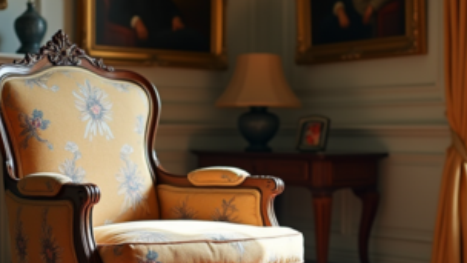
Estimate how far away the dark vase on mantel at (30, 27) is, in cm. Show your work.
Endpoints: (28, 1), (33, 53)
True size ≈ 25.8 cm
Size in the image = √((33 − 28)² + (53 − 1)²) = 52 px
Focal length ≈ 900 px
Depth = focal length × true size / size in the image = 900 × 25.8 / 52 = 446.5 cm
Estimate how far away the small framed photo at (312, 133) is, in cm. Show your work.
Endpoints: (312, 115), (312, 152)
True size ≈ 19.8 cm
Size in the image = 152 − 115 = 37 px
Depth = focal length × true size / size in the image = 900 × 19.8 / 37 = 481.6 cm
